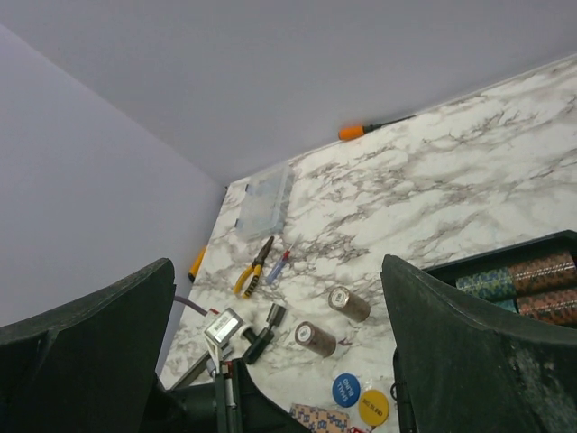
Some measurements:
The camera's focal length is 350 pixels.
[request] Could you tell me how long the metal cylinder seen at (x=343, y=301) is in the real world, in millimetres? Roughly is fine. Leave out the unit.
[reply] 75
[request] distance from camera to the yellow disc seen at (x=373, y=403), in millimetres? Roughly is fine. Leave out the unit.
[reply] 512
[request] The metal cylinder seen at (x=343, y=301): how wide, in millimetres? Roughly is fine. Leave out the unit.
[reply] 36
